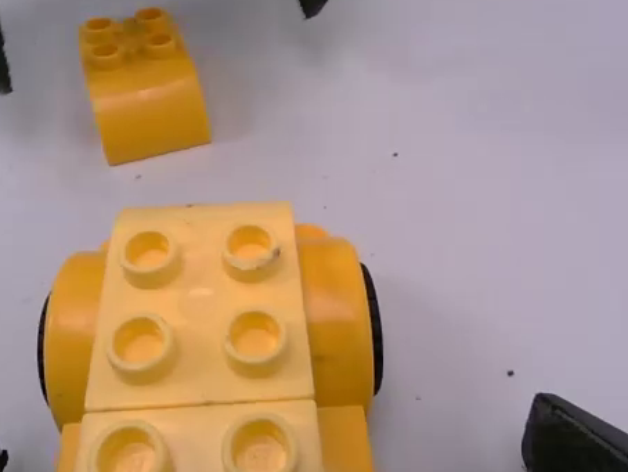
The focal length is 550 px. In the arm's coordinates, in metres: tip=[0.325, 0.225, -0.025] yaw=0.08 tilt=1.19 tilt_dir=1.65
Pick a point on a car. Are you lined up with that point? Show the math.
Car: at (199, 348)
Where the gripper would land if lowered straight down: (261, 428)
Gap right in the image ≈ -0.009 m
Gap up in the image ≈ 0.003 m
Image right, in the arm's axes = (cos(yaw), sin(yaw)) = (cos(0.08), sin(0.08)) = (0.997, 0.080)
Image up, in the arm's axes = (-sin(yaw), cos(yaw)) = (-0.080, 0.997)
Move = gap right · image right + gap up · image up = -0.009 · (0.997, 0.080) + 0.003 · (-0.080, 0.997) = (-0.009, 0.002) m
Target = tip + move = (0.325, 0.225) + (-0.009, 0.002) = (0.316, 0.227) m
Length of the move = √((-0.009)² + 0.002²) = 0.009 m
Lined up (within 0.02 m)? 0.009 < 0.02, so yes
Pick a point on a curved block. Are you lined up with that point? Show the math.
Curved block: at (144, 98)
Where the gripper would land if lowered straight down: (261, 428)
Gap right in the image ≈ -0.033 m
Gap up in the image ≈ 0.095 m
Image right, in the arm's axes = (cos(yaw), sin(yaw)) = (cos(0.08), sin(0.08)) = (0.997, 0.080)
Image up, in the arm's axes = (-sin(yaw), cos(yaw)) = (-0.080, 0.997)
Move = gap right · image right + gap up · image up = -0.033 · (0.997, 0.080) + 0.095 · (-0.080, 0.997) = (-0.041, 0.092) m
Target = tip + move = (0.325, 0.225) + (-0.041, 0.092) = (0.284, 0.317) m
Length of the move = √((-0.041)² + 0.092²) = 0.101 m
Lined up (within 0.02 m)? 0.101 ≥ 0.02, so no
